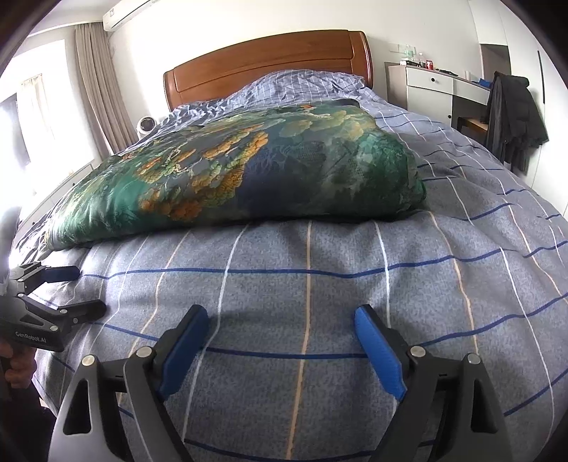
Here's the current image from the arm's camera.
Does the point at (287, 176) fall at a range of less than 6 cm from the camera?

No.

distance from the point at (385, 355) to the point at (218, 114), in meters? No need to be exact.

1.46 m.

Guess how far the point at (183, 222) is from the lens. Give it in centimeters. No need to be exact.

17 cm.

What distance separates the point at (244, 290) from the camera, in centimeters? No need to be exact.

12 cm.

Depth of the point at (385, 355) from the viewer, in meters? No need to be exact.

0.07 m.

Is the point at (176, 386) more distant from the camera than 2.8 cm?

Yes.

